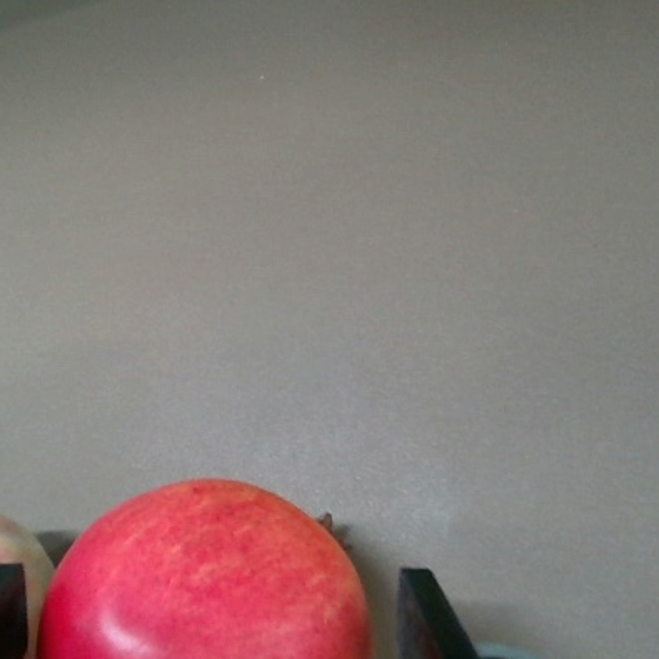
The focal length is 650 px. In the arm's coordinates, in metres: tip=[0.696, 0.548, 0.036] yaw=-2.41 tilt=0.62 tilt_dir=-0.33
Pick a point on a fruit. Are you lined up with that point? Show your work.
Fruit: pixel (204, 614)
Where the gripper would land if it went straight down: (218, 582)
Error right in the picture ≈ 0.012 m, ignoring height (the point only appears left of the landing spot because of the viewpoint)
Error up in the picture ≈ -0.009 m
Picture right, in the arm's axes = (cos(yaw), sin(yaw)) = (cos(-2.41), sin(-2.41)) = (-0.744, -0.668)
Picture up, in the arm's axes = (-sin(yaw), cos(yaw)) = (0.668, -0.744)
Move = error right × picture right + error up × picture up = 0.012 × (-0.744, -0.668) + (-0.009) × (0.668, -0.744) = (-0.015, -0.001) m
Goal = tip + move = (0.696, 0.548) + (-0.015, -0.001) = (0.681, 0.547) m
Distance to move = √((-0.015)² + (-0.001)²) = 0.015 m
Lined up (within 0.02 m)? 0.015 < 0.02, so yes
